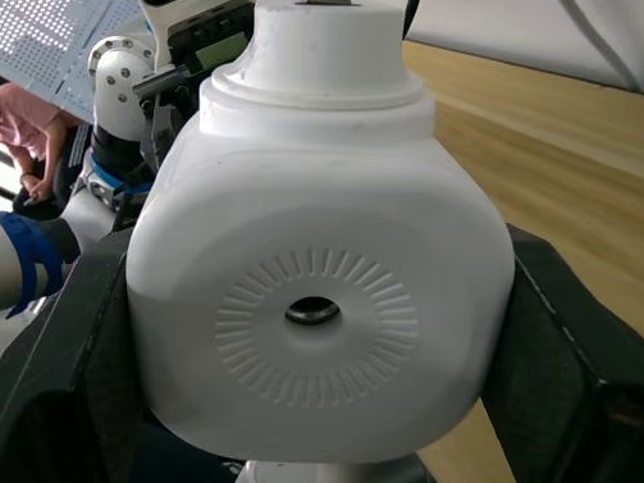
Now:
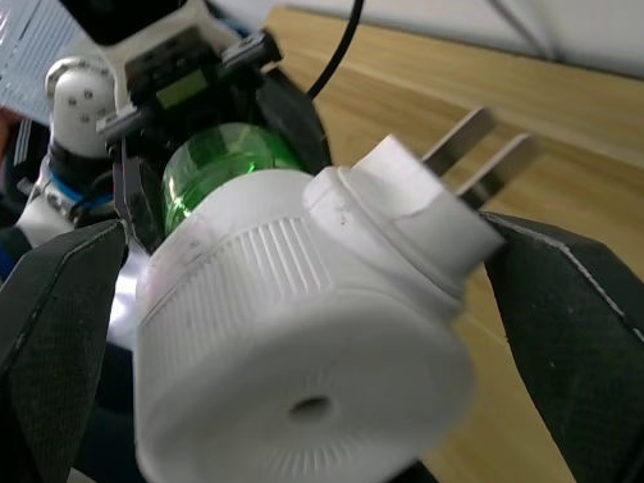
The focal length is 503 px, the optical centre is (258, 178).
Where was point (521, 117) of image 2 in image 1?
[602, 151]
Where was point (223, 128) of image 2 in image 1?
moved
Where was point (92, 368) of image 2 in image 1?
on the gripper
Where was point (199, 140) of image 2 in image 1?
moved
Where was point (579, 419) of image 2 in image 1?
on the gripper
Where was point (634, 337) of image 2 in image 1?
on the gripper
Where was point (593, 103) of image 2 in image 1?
out of view
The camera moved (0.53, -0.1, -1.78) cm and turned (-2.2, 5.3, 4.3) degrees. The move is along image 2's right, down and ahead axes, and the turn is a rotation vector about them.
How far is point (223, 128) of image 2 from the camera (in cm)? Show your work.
Match in image 1: it moved, so can't triangulate
Estimated depth ≈ 15.9 cm
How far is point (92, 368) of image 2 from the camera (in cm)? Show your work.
Match in image 1: it moves with the camera, so can't triangulate
Estimated depth ≈ 8.3 cm
